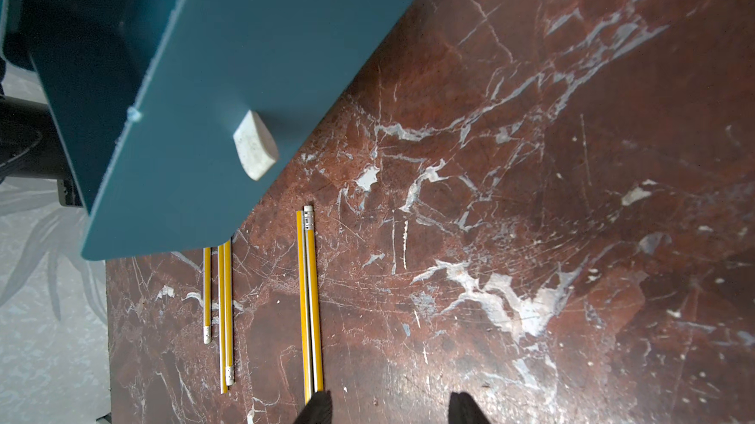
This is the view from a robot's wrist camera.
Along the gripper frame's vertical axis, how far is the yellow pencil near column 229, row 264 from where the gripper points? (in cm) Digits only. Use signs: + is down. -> 7.2
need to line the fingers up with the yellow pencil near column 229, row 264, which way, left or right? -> left
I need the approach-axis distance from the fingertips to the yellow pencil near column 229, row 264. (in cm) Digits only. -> 19.8
